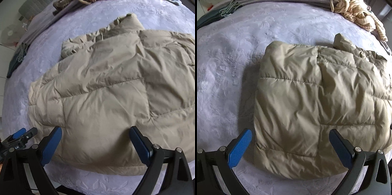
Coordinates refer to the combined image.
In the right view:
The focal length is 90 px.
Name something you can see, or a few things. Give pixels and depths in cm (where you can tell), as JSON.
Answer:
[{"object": "lilac bedspread", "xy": [213, 82], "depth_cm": 16.2}, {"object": "dark garment", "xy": [208, 20]}, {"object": "striped garment", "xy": [359, 16]}]

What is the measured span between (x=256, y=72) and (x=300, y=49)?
106 millimetres

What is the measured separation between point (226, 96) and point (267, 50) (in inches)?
5.15

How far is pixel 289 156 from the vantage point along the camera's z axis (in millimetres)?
129

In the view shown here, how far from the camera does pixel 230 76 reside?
0.571 feet

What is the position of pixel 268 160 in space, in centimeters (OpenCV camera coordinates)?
(-4.0, 10.0, 11.9)

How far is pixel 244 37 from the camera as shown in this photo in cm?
20.1

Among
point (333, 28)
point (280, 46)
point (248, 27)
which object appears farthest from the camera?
point (333, 28)

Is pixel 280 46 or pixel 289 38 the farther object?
pixel 289 38

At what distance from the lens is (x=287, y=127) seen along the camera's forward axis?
12.8cm

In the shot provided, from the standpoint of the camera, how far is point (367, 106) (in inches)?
4.88

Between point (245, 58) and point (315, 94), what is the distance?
18.1 centimetres

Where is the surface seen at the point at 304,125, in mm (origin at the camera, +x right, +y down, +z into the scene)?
(15, 39, 128)

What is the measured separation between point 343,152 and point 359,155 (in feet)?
0.059

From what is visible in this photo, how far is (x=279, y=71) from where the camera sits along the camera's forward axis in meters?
0.138

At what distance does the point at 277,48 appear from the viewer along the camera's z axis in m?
0.146

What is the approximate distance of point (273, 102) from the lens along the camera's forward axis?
0.426 ft
